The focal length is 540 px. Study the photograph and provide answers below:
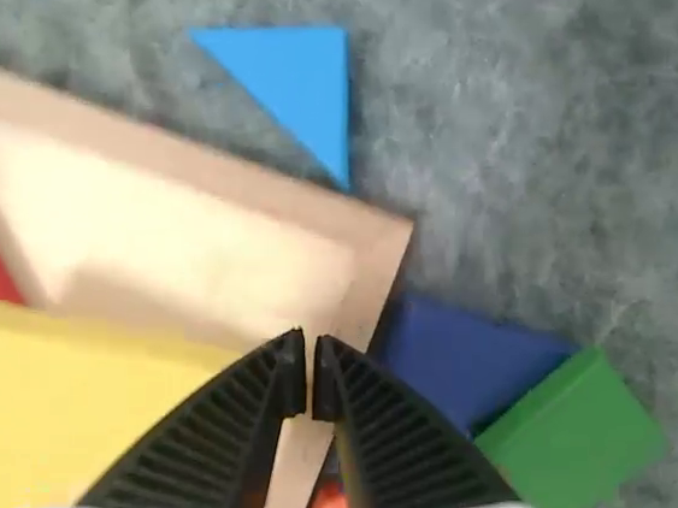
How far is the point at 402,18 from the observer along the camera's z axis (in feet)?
0.416

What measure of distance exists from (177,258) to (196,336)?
19mm

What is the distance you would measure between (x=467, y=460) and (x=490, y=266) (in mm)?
56

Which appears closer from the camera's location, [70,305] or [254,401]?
[254,401]

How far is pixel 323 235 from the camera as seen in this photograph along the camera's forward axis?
124 millimetres

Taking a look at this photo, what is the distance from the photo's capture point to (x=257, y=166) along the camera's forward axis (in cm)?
12.2

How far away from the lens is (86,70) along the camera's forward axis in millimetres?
125

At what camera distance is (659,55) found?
0.130 meters

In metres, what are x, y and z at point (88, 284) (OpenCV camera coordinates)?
(-0.059, 0.007, 0.129)

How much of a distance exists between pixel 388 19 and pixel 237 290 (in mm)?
72

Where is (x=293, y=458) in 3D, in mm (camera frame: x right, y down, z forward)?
(-11, 50, 132)

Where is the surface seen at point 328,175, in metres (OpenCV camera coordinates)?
(-0.003, -0.019, 0.129)

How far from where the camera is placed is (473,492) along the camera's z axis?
0.082 m

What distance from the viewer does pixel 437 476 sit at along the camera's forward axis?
0.085m

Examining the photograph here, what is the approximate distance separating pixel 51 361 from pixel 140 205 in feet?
0.128

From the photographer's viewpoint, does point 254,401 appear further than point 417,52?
No

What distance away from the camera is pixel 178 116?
127 millimetres

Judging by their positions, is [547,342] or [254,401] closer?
[254,401]

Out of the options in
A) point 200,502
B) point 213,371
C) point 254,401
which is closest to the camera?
point 200,502

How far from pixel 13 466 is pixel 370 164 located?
106mm

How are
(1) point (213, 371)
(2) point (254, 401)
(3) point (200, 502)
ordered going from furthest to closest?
(1) point (213, 371) > (2) point (254, 401) > (3) point (200, 502)

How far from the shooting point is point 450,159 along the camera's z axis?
129 mm

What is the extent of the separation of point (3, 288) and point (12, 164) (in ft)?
0.093
